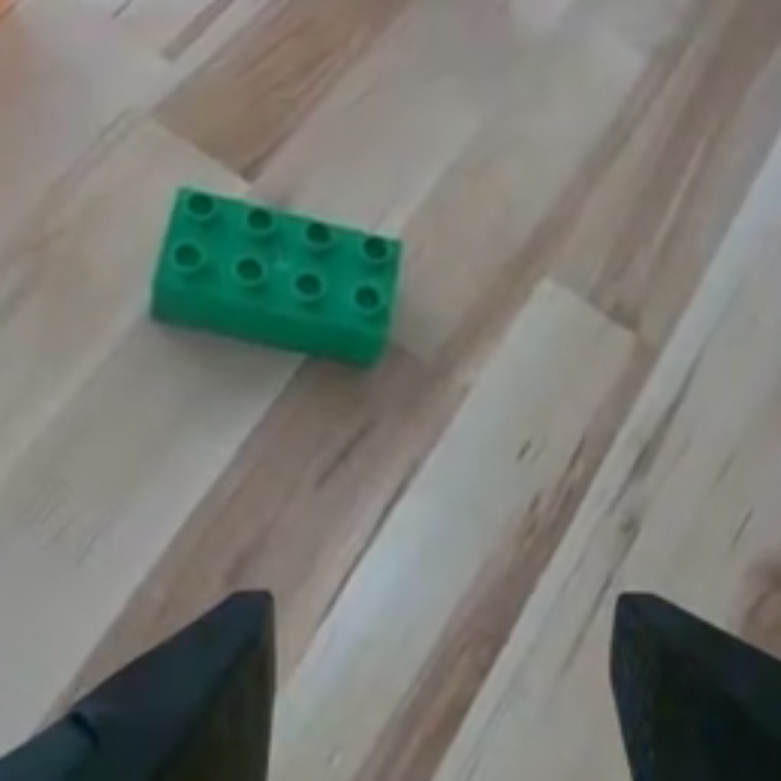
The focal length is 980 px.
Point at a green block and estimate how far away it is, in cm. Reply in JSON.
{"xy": [275, 278], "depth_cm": 26.3}
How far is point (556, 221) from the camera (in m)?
0.32
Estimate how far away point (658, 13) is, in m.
0.36
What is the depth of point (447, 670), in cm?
25.8
